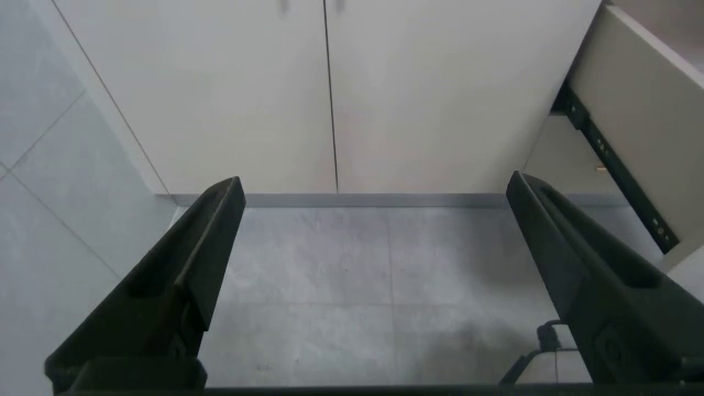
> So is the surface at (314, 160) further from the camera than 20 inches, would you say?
Yes.
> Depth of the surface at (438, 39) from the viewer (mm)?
595
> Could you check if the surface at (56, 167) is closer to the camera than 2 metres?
Yes.
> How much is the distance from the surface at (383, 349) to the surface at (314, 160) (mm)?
444
